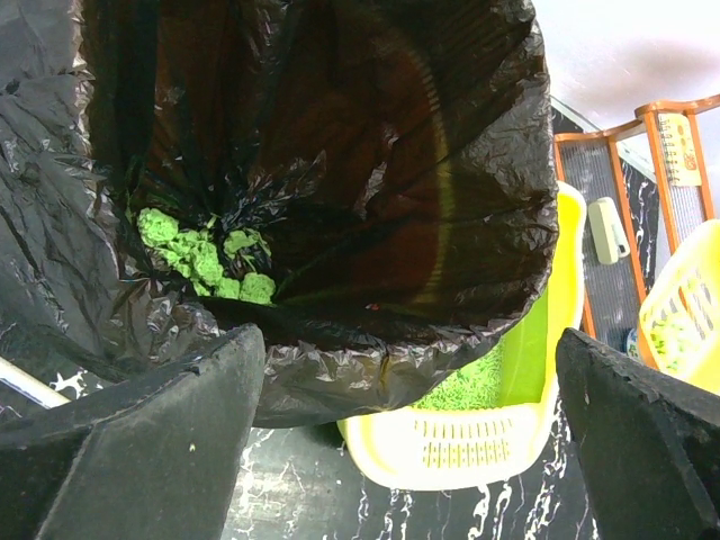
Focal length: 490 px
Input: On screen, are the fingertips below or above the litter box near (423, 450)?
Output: above
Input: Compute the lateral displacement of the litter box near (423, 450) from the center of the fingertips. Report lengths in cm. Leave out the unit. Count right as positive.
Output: 0.9
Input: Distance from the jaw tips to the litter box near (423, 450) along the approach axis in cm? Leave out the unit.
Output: 8.9
